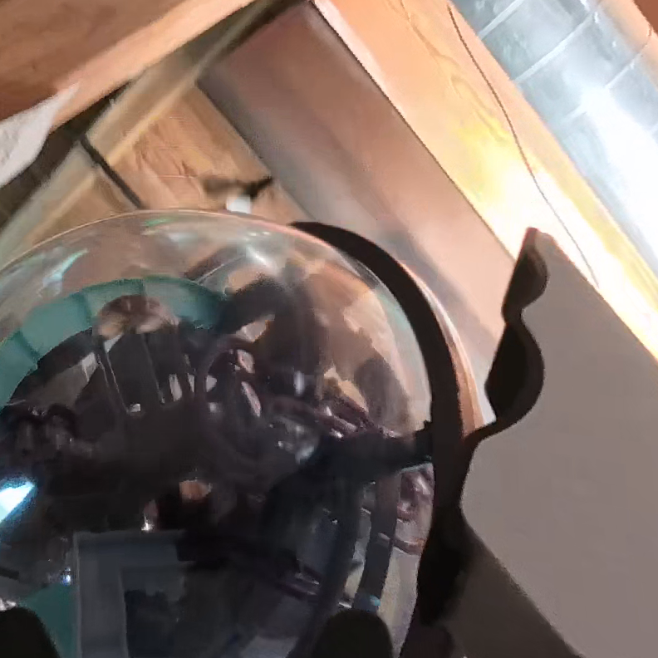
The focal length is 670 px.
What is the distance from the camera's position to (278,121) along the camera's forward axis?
1.563 metres

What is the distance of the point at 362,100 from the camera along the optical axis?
1.780 metres

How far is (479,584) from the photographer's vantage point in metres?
0.075

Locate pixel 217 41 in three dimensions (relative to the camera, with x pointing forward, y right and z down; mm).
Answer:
(2305, -415, -1054)

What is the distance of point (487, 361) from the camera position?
6.882 feet

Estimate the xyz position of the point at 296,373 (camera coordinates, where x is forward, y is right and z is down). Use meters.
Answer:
(0.144, -0.009, 0.008)

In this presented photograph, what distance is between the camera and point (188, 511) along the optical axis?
13.0cm

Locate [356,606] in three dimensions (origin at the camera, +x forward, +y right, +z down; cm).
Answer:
(13.3, 0.3, 5.0)

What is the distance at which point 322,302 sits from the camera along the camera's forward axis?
152mm

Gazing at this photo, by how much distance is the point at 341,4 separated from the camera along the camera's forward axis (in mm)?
1716

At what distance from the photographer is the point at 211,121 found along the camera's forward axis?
2.902 m

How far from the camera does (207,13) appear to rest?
4.251 ft
